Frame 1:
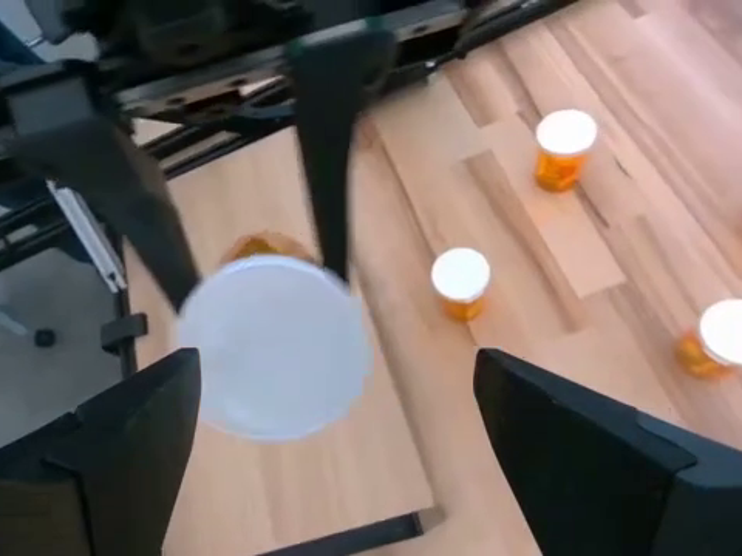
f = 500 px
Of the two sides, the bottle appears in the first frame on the right.
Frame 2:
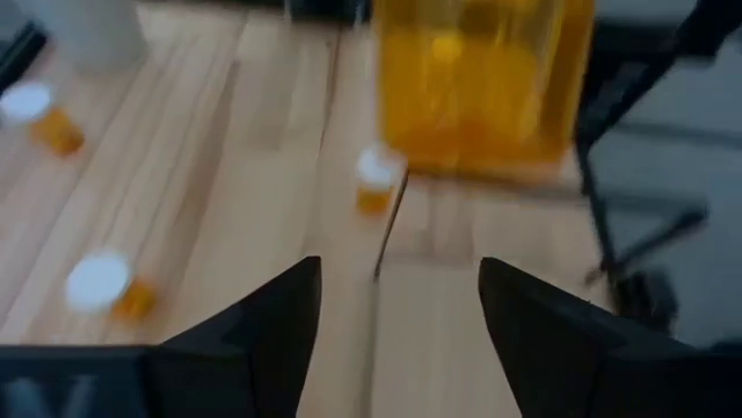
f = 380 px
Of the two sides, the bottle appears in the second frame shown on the left.
